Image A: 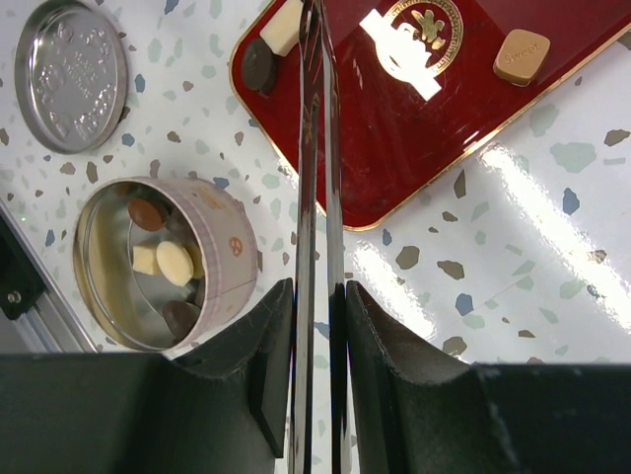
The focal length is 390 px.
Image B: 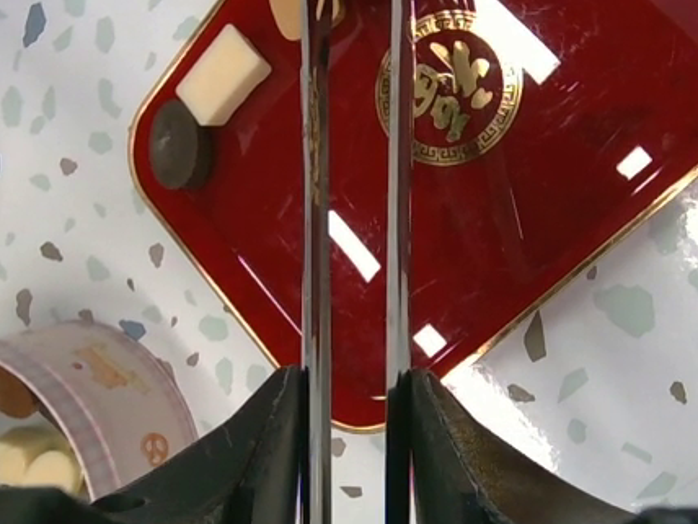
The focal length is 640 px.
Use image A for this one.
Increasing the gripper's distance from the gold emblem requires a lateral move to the left.
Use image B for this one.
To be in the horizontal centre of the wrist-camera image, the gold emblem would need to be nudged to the left.
